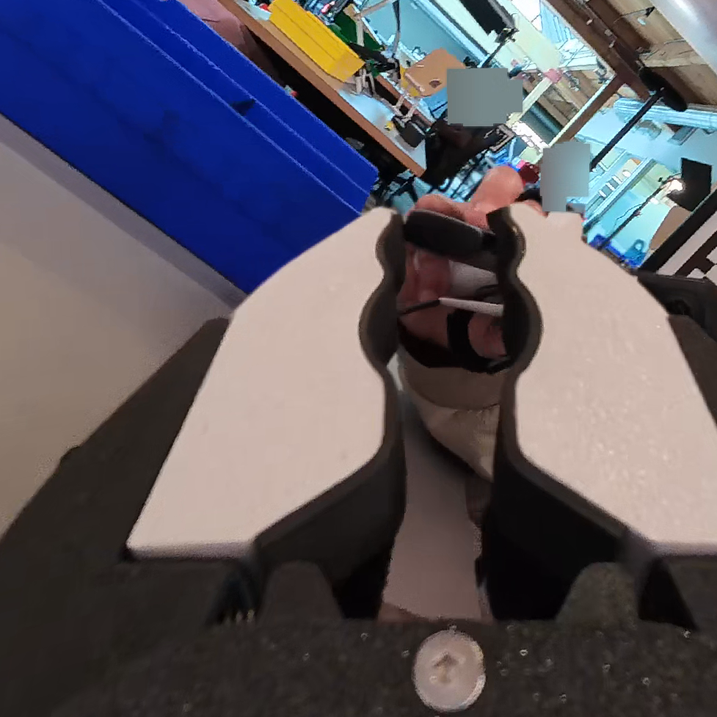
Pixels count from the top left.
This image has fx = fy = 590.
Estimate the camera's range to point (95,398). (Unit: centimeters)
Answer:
29.0
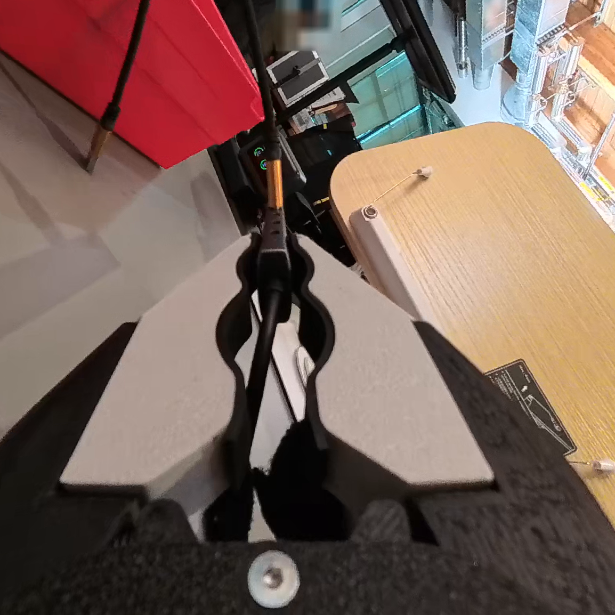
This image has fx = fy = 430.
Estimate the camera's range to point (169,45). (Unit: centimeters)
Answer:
24.9
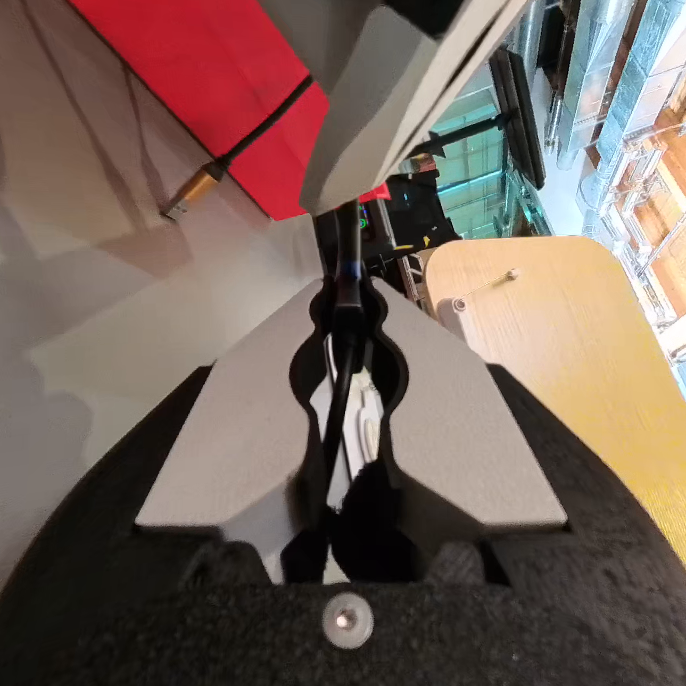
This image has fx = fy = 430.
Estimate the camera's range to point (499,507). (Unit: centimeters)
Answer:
6.6
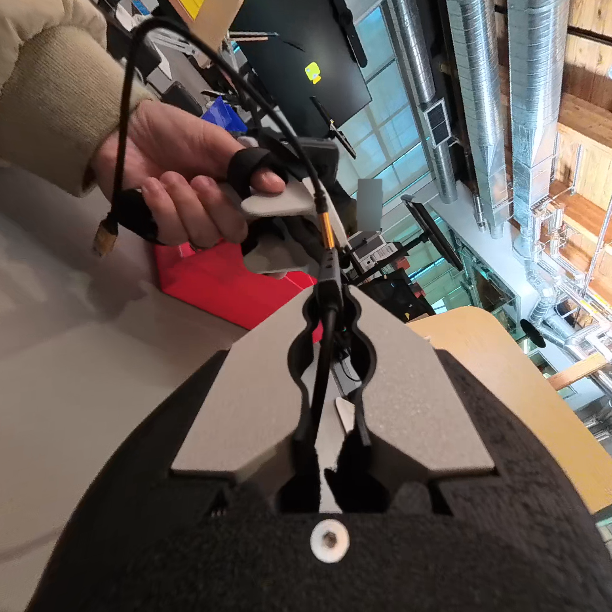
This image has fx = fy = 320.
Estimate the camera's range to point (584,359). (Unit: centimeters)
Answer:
406.5
